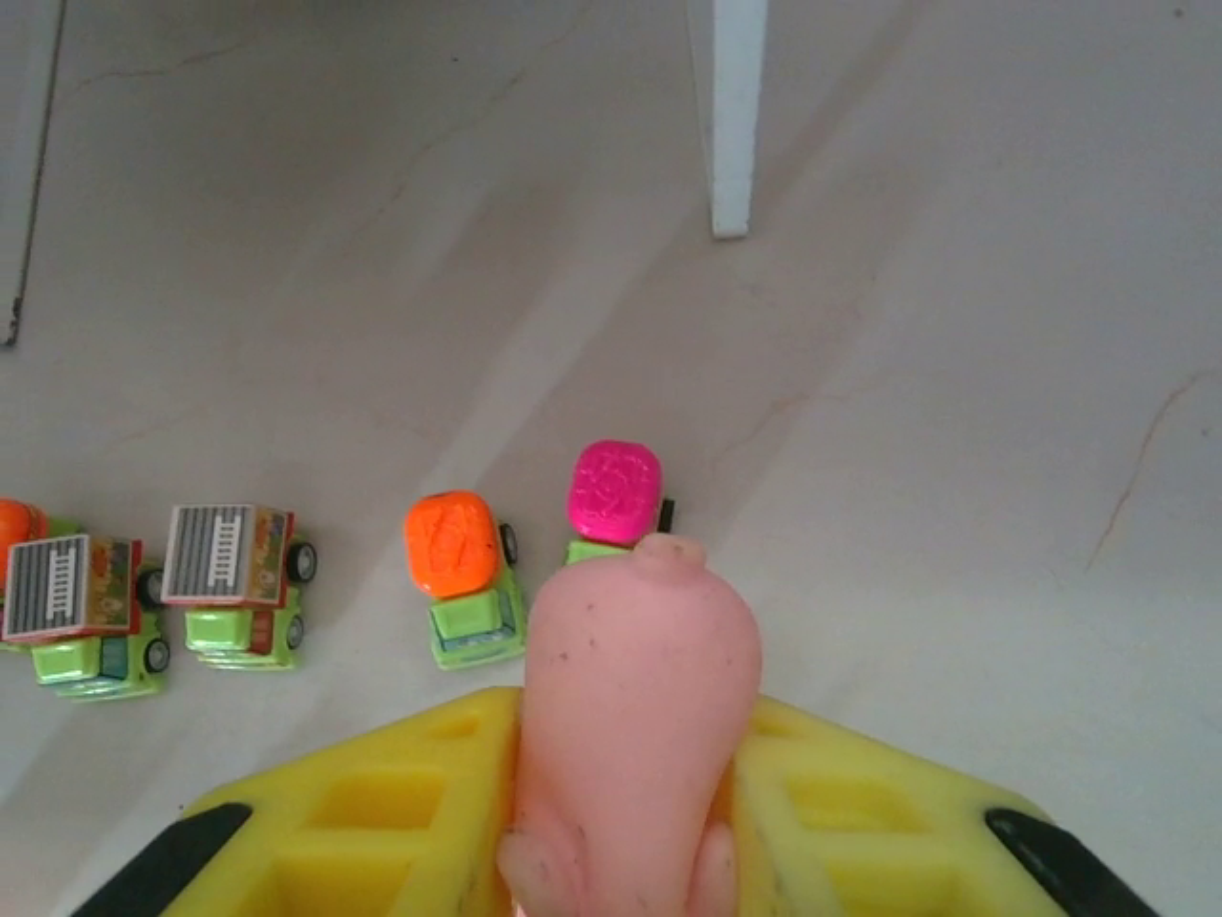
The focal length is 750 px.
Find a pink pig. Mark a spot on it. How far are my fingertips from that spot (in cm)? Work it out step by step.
Where the fingertips would meet: at (618, 726), depth ≈ 9.4 cm
Pink pig: at (642, 648), depth ≈ 7.5 cm
Ahead = object depth - fingertip depth = 7.5 - 9.4 = -1.9 cm
Right of the fingertips ≈ 0.2 cm
Down from the fingertips ≈ -1.5 cm
Distance = √(ahead² + right² + down²) = √((-1.9)² + 0.2² + (-1.5)²) = 2.4 cm
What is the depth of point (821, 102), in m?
0.271
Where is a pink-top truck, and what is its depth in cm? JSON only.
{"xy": [617, 505], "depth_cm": 20.7}
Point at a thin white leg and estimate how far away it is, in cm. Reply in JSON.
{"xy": [732, 151], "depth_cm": 21.4}
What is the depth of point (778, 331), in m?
0.251
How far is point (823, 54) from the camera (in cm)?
27.6
